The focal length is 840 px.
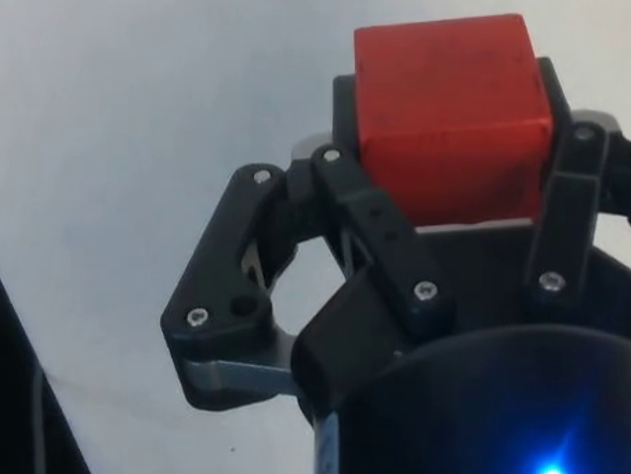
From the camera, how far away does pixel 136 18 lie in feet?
1.326

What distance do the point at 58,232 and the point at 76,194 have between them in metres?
0.036

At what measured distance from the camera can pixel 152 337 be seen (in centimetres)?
56.3

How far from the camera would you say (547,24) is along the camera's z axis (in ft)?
1.266

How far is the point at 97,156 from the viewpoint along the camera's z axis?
464mm

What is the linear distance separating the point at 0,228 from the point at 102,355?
0.120 m

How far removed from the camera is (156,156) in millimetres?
459

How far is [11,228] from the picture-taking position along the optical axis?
0.506 m

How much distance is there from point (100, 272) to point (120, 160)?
3.64 inches

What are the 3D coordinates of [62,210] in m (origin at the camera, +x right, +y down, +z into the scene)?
(-0.147, -0.015, 0.493)

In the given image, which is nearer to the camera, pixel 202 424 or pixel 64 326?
pixel 64 326

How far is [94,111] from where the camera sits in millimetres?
443

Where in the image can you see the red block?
[449,118]

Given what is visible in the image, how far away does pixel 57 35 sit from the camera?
41.5 cm

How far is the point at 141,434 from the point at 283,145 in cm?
29.7

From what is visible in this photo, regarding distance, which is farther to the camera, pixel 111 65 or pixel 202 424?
pixel 202 424

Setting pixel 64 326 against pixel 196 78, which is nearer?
pixel 196 78

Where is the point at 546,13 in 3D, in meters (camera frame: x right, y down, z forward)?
(0.106, -0.102, 0.382)
